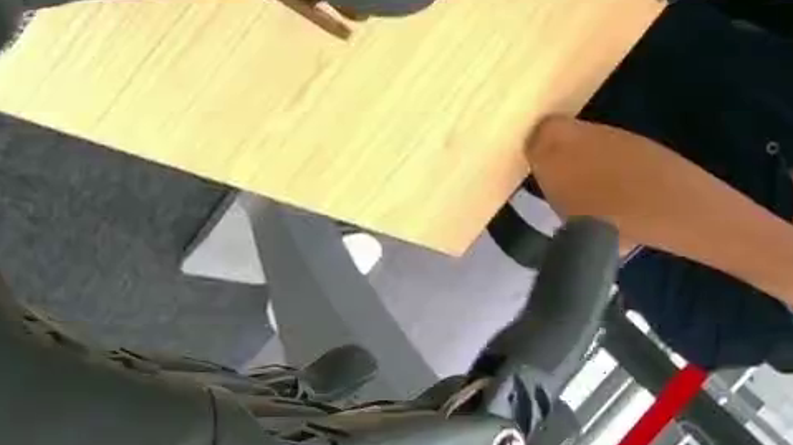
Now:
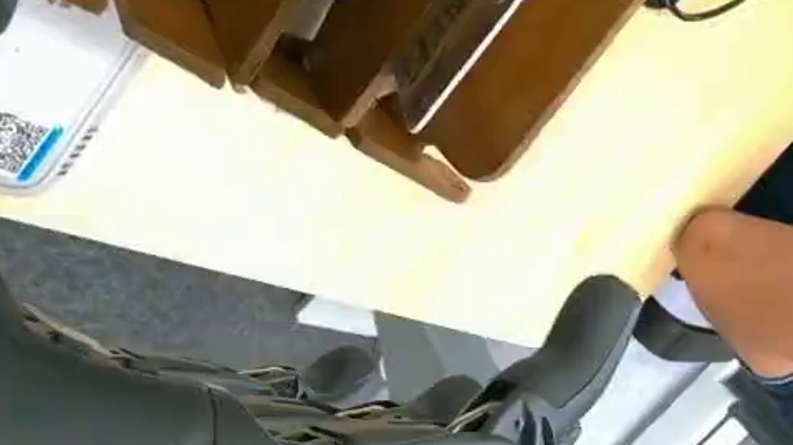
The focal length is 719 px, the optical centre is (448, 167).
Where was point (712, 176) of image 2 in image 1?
[553, 90]
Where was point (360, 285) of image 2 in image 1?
[260, 179]
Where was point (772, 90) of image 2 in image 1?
[602, 12]
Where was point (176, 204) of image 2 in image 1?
[94, 88]
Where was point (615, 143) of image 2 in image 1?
[471, 52]
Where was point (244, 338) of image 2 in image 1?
[125, 292]
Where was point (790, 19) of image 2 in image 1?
out of view
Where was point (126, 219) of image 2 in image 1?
[51, 100]
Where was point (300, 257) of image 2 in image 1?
[202, 144]
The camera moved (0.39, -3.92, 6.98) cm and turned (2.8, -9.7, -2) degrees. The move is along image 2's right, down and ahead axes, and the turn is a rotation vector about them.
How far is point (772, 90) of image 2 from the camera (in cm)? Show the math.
Match in image 1: (602, 12)
Lens distortion: small
With the camera's turn undone = (602, 12) rotated by (-2.8, 9.7, 2) degrees = (738, 49)
Parallax in y = 49 - 90 = -41 px
Pixels from centre = 49 - 167 = -118 px
Depth = (focal length * move down - pixels from centre * move ahead) / parallax = (719 * (-3.92) - (-118) * 6.98) / (-41) = (-2818.48 - (-823.64)) / (-41) = -1994.84 / (-41) = 48.7 cm
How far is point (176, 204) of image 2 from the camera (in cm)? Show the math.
Match in image 1: (94, 88)
Lens distortion: small
With the camera's turn undone = (94, 88) rotated by (-2.8, 9.7, 2) degrees = (238, 118)
Parallax in y = 118 - 204 = -86 px
Pixels from centre = 118 - 167 = -49 px
Depth = (focal length * move down - pixels from centre * move ahead) / parallax = (719 * (-3.92) - (-49) * 6.98) / (-86) = (-2818.48 - (-342.02)) / (-86) = -2476.46 / (-86) = 28.8 cm
